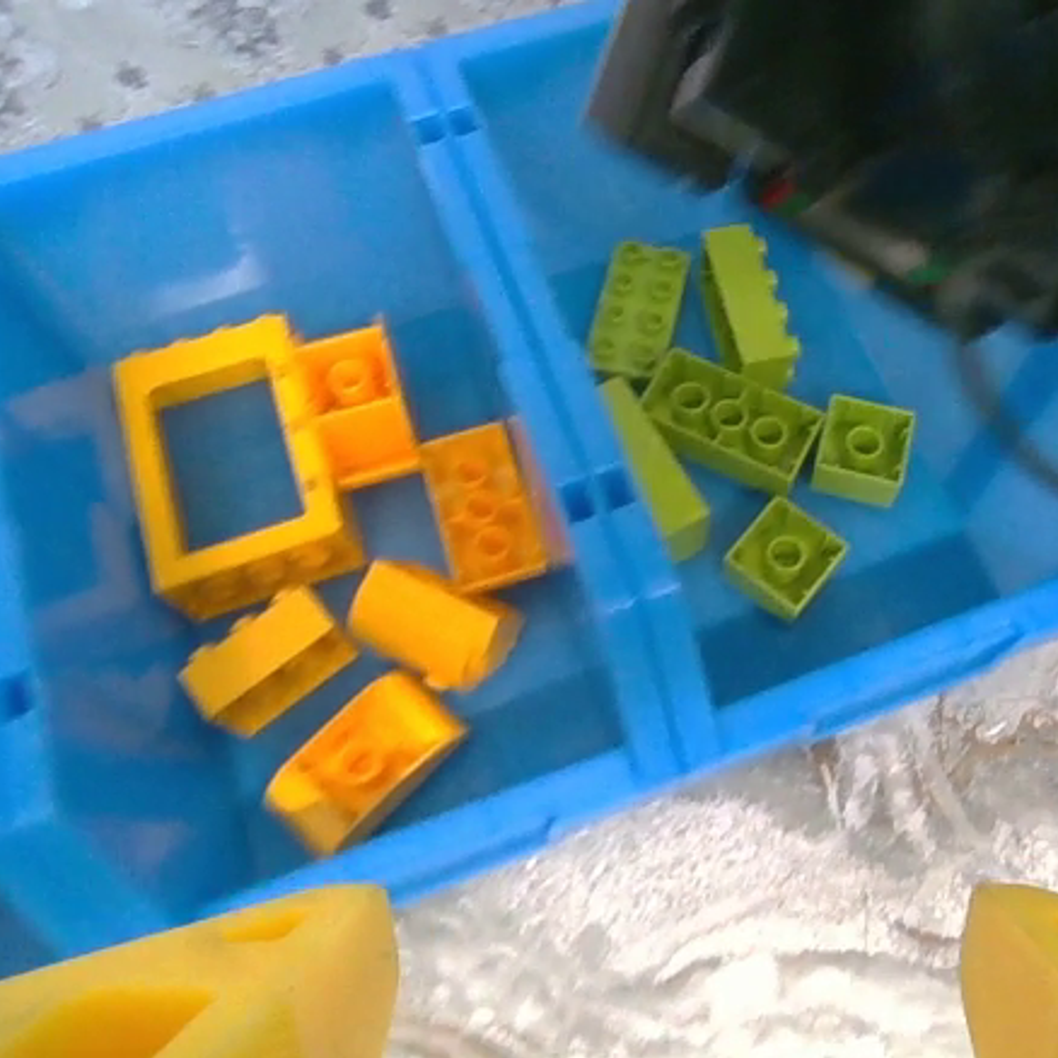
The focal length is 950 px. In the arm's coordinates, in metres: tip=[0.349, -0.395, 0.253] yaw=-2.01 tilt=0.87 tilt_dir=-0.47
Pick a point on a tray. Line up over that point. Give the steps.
Tray: pixel (1015, 520)
Spot straight below the gripper: (652, 987)
Error right in the image ≈ 0.124 m
Error up in the image ≈ 0.148 m
Image right, in the arm's axes = (cos(yaw), sin(yaw)) = (cos(-2.01), sin(-2.01)) = (-0.425, -0.905)
Image up, in the arm's axes = (-sin(yaw), cos(yaw)) = (0.905, -0.425)
Move = error right × image right + error up × image up = 0.124 × (-0.425, -0.905) + 0.148 × (0.905, -0.425) = (0.081, -0.175) m
New position = tip + move = (0.349, -0.395) + (0.081, -0.175) = (0.430, -0.570) m
Distance to move = √(0.081² + (-0.175)²) = 0.193 m
Already lined up (within 0.02 m)? 0.193 ≥ 0.02, so no
